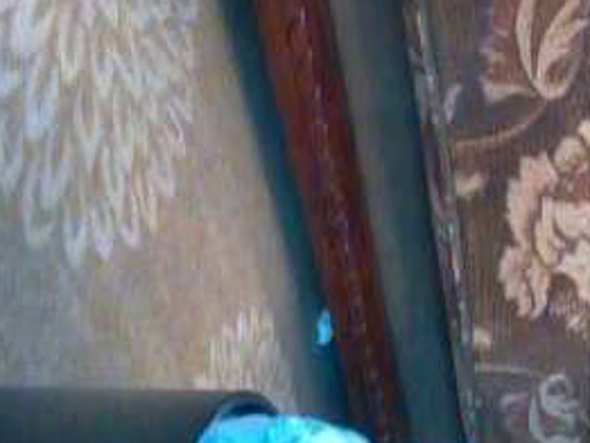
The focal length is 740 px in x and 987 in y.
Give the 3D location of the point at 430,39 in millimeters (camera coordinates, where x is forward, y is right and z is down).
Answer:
(735, 132, -134)

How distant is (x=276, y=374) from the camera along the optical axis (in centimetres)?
106.4

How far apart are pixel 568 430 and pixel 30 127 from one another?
0.77m

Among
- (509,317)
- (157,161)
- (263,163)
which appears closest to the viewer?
(157,161)

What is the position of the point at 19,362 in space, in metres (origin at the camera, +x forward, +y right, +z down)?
(0.559, -0.216, 0.083)

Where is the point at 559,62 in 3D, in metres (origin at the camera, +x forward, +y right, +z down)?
(0.739, 0.258, -0.117)

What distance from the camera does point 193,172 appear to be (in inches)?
32.94

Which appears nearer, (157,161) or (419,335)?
(157,161)

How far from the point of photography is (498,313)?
895 mm

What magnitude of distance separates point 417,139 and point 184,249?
0.29 metres

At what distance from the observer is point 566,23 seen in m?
0.72

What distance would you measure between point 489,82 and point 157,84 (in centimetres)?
33.8

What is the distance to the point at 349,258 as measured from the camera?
1014mm

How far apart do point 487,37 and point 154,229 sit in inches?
14.16

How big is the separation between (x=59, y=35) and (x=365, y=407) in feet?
2.37

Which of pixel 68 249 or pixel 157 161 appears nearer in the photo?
pixel 68 249

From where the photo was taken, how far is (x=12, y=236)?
553 millimetres

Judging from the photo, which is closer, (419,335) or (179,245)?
(179,245)

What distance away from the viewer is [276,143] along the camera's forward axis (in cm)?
107.1

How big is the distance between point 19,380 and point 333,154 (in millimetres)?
473

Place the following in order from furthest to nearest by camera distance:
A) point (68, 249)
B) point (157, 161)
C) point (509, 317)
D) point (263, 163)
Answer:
point (263, 163), point (509, 317), point (157, 161), point (68, 249)

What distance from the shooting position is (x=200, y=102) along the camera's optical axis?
0.85 m

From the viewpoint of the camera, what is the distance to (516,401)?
97.6 cm
